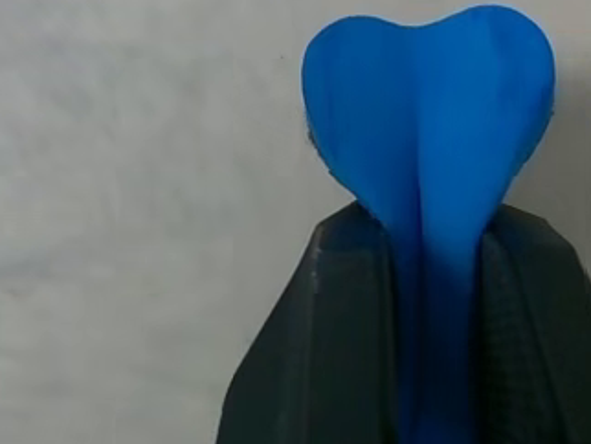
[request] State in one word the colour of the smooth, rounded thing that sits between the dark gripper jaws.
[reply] Blue
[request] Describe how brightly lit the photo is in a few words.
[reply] Fairly dim
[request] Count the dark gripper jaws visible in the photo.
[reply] Two
[request] For the log: distance between pixel (188, 272) and the spot at (434, 99) (cm)?
[reply] 5.7 cm.
